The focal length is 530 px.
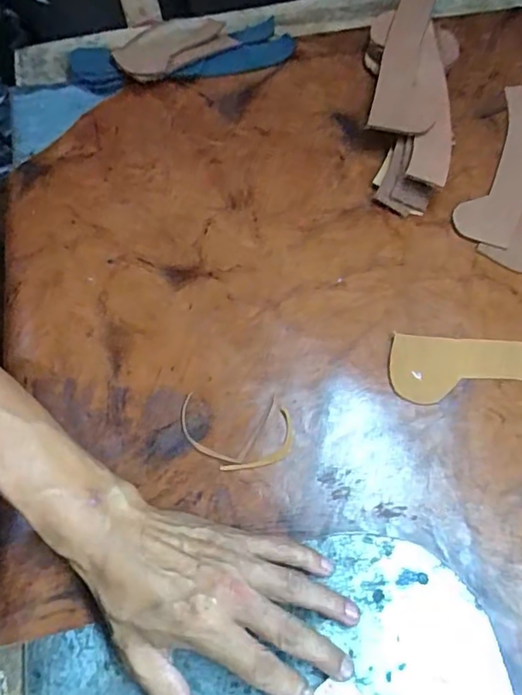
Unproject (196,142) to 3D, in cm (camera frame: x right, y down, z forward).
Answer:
(-6.1, -19.4, 52.3)

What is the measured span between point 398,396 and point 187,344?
16.8cm

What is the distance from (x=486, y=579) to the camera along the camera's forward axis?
0.331 m

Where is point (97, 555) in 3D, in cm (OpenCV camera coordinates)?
(-9.4, 12.0, 30.4)

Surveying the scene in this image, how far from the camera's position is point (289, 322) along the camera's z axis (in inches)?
16.89

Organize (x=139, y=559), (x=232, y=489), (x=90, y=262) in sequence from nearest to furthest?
(x=139, y=559)
(x=232, y=489)
(x=90, y=262)

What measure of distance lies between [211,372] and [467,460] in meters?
0.199

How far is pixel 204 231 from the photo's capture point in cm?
47.5

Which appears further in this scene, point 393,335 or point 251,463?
point 393,335

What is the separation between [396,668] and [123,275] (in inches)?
13.98

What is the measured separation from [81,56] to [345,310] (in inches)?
15.48

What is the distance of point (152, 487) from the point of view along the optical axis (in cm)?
36.8

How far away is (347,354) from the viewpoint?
0.412 meters

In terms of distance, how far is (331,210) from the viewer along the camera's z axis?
477mm

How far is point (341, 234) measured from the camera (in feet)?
1.531

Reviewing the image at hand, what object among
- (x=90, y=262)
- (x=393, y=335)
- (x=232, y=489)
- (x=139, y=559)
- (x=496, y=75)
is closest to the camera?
(x=139, y=559)

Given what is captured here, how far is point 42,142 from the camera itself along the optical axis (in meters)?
0.533

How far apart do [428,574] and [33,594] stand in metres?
0.255

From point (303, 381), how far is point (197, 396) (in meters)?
0.081

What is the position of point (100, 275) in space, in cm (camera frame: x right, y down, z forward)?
(-13.3, -5.9, 45.2)

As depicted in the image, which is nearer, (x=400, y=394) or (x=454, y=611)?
(x=454, y=611)

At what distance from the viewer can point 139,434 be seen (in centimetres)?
38.9

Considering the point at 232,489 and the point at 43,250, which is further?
the point at 43,250
